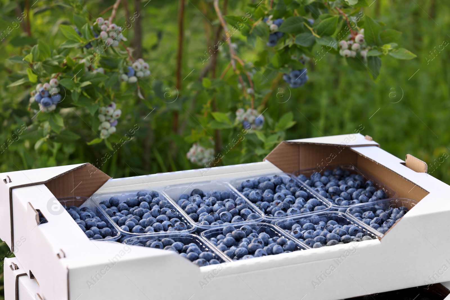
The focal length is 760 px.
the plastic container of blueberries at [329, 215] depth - 110.9 cm
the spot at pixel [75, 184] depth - 116.7 cm
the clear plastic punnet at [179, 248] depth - 100.6 cm
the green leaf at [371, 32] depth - 130.1 cm
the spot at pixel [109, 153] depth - 180.3 cm
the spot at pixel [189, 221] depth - 108.3 cm
